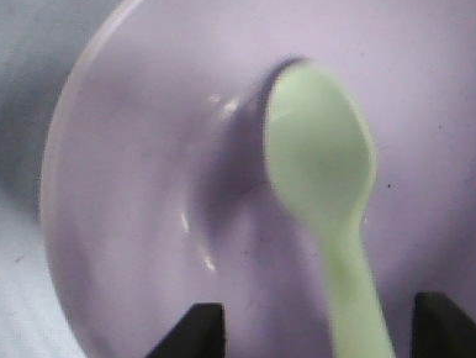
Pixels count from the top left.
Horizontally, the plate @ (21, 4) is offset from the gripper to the left.
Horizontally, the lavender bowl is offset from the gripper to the left.
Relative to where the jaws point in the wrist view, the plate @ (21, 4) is 55 millimeters up.
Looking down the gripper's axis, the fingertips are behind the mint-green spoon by 70 millimeters.
